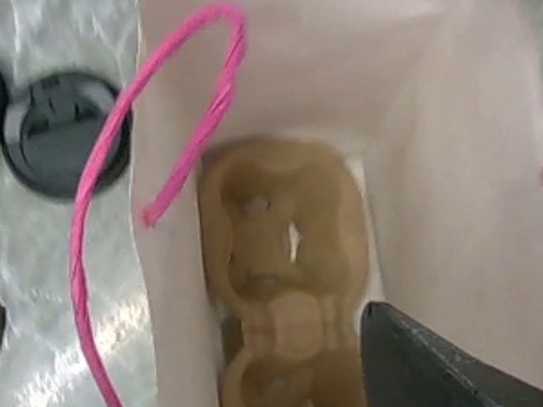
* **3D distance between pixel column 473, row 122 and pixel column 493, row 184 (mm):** 25
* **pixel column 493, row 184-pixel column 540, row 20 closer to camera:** pixel column 493, row 184
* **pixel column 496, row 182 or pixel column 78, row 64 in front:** pixel column 496, row 182
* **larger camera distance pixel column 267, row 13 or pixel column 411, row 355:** pixel column 267, row 13
